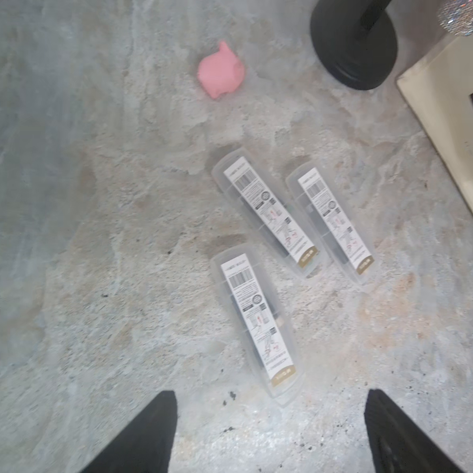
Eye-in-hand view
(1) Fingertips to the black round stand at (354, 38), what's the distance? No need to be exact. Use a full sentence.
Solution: Measured at the fingertips, my distance to the black round stand is 35 centimetres.
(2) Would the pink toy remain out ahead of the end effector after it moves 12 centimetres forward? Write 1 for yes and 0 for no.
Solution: 1
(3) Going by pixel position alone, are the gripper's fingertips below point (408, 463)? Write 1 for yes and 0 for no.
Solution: 0.
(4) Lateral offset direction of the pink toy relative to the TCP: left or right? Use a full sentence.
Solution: Aligning the TCP with the pink toy requires a shift to the left.
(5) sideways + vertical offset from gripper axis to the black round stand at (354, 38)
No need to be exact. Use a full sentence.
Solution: In the gripper frame, pointing the fingers straight at the black round stand at (354, 38) calls for a shift of 9 centimetres right and 15 centimetres up.
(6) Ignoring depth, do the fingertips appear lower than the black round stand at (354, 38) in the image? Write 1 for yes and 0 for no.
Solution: 1.
